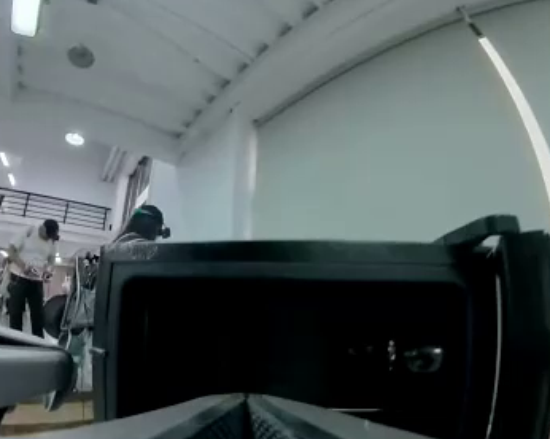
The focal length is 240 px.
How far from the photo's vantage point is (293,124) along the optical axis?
1.802 m

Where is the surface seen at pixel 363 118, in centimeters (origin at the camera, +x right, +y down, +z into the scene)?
(51.9, -60.6, 140.4)

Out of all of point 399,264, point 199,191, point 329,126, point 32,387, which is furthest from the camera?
point 199,191

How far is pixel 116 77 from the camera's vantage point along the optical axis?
1.778 meters

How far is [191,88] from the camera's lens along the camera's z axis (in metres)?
2.062

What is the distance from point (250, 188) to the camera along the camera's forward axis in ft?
6.250

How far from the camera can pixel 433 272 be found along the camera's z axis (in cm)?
18.1

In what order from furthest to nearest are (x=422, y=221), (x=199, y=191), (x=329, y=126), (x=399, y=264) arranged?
(x=199, y=191) > (x=329, y=126) > (x=422, y=221) > (x=399, y=264)

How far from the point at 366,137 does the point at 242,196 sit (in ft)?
3.099

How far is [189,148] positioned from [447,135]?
2346mm

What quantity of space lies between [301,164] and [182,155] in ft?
5.423

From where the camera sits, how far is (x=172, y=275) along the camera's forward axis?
0.196 m

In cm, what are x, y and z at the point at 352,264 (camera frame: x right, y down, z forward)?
(6.3, 3.5, 18.9)

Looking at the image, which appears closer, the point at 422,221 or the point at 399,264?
the point at 399,264

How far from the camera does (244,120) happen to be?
6.834 feet

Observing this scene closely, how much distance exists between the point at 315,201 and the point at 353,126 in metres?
0.505

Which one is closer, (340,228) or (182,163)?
(340,228)

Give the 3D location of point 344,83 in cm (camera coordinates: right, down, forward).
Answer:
(46.8, -92.2, 157.3)

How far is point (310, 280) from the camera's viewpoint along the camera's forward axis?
0.186 m

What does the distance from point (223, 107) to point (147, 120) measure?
0.921m

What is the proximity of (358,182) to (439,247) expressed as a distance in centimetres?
119.4

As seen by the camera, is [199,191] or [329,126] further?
[199,191]

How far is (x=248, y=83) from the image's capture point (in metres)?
1.847
